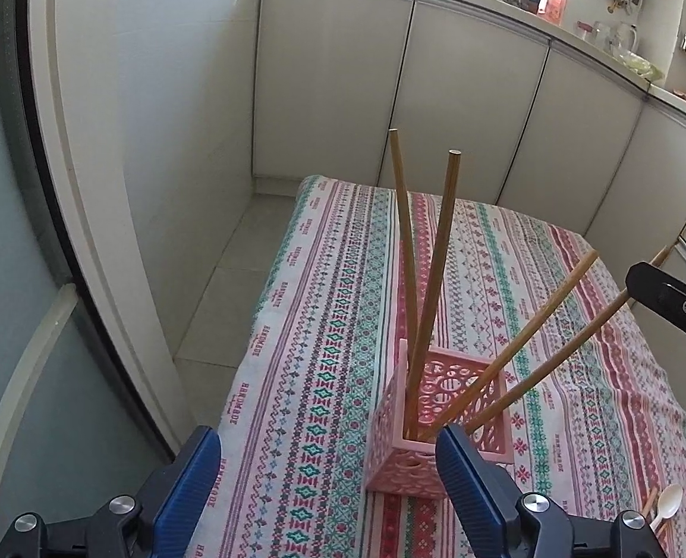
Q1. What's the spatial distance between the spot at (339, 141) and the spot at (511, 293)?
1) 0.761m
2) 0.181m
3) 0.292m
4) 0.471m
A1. 1

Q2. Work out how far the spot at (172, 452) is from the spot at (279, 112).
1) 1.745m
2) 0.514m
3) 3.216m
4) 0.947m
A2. 4

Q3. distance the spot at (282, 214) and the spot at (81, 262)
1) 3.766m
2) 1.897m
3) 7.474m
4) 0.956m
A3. 4

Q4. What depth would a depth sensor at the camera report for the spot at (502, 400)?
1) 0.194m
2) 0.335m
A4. 1

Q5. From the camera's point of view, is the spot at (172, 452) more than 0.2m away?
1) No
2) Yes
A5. 2

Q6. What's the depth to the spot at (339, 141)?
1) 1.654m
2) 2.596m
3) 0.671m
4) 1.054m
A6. 4

